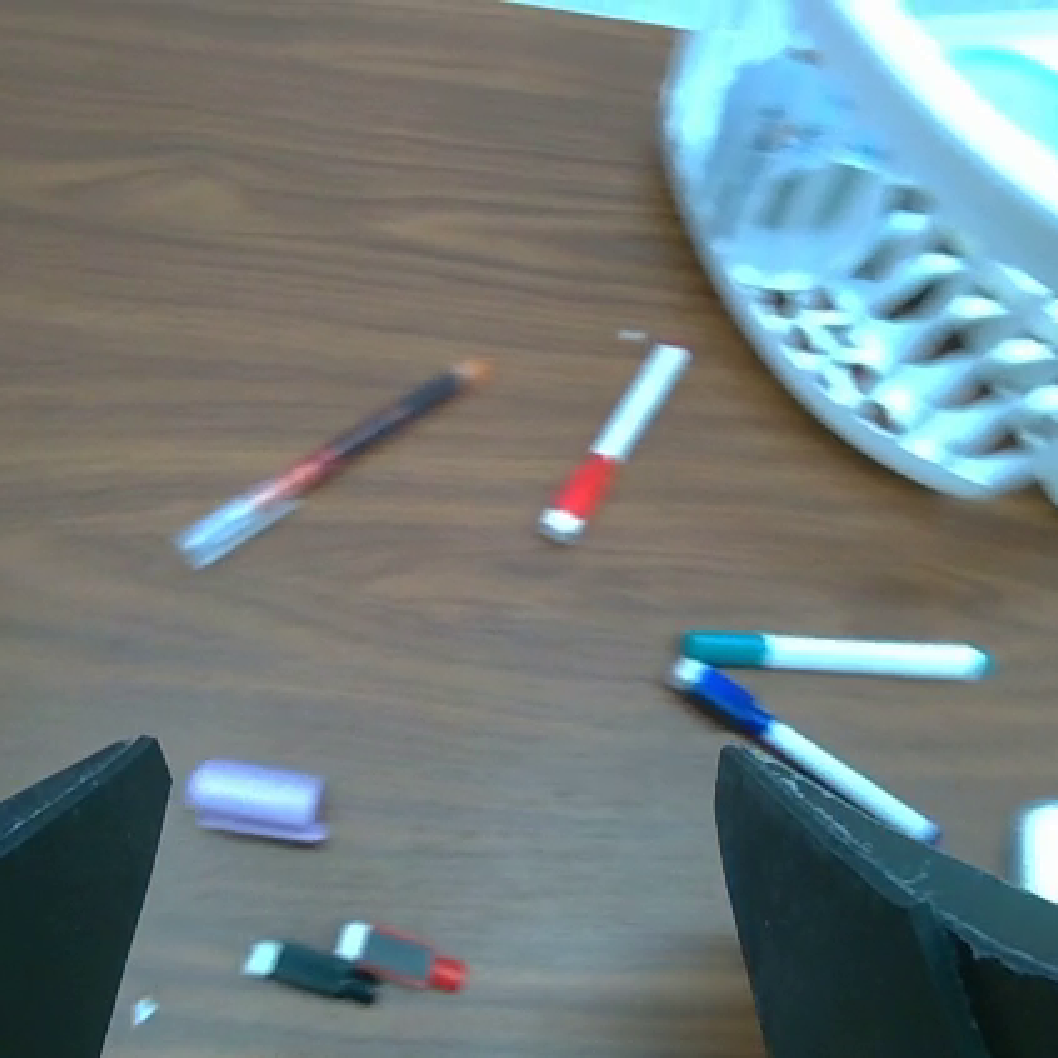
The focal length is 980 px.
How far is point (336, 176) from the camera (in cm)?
43.7
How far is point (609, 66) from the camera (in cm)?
49.1
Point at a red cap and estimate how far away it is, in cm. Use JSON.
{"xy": [451, 974], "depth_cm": 30.6}
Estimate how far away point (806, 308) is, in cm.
38.5
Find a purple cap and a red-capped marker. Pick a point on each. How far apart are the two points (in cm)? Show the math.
Purple cap: at (238, 799), depth ≈ 30.6 cm
Red-capped marker: at (666, 361), depth ≈ 41.4 cm
Offset in the image plane ≈ 22.6 cm
Depth offset = 41.4 - 30.6 = 10.8 cm
Distance = sqrt(offset in the image plane^2 + depth offset^2) = sqrt(22.6^2 + 10.8^2) = 25.0 cm
